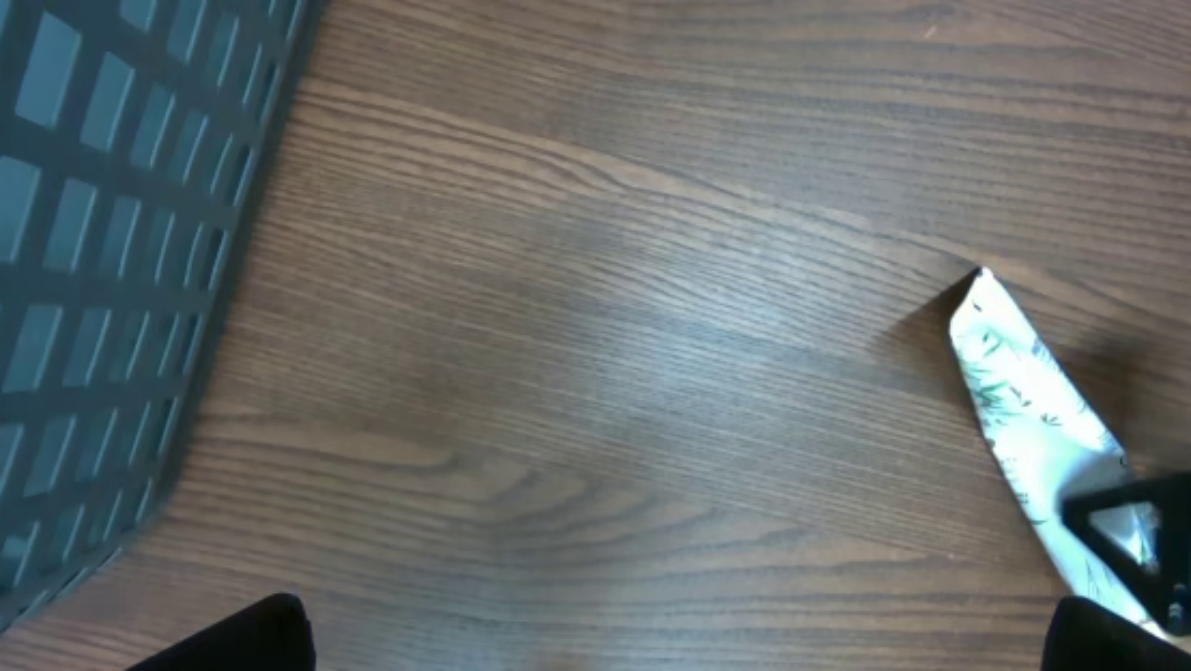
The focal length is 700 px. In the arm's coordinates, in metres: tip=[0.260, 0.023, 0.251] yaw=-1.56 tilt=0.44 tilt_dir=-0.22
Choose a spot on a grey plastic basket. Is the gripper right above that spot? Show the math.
Grey plastic basket: at (136, 89)
Spot straight below the gripper: (609, 443)
Gap right in the image ≈ -0.142 m
Gap up in the image ≈ 0.118 m
Image right, in the arm's axes = (cos(yaw), sin(yaw)) = (cos(-1.56), sin(-1.56)) = (0.011, -1.000)
Image up, in the arm's axes = (-sin(yaw), cos(yaw)) = (1.000, 0.011)
Move = gap right * image right + gap up * image up = -0.142 * (0.011, -1.000) + 0.118 * (1.000, 0.011) = (0.116, 0.143) m
Target = tip + move = (0.260, 0.023) + (0.116, 0.143) = (0.376, 0.166) m
Distance to move = sqrt(0.116^2 + 0.143^2) = 0.184 m
Lined up (within 0.02 m)? 0.184 >= 0.02, so no
